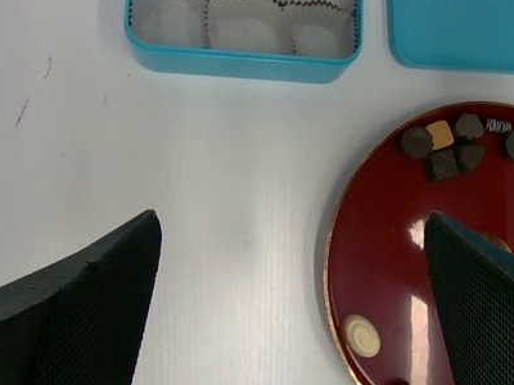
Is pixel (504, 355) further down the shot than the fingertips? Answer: Yes
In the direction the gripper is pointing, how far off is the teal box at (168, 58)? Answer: 23.1cm
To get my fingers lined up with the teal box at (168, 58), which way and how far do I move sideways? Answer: Left: 9.8cm
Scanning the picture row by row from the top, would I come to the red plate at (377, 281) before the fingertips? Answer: No
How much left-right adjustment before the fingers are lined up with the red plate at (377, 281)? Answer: Right: 6.8cm
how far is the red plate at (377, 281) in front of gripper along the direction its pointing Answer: 11.7cm
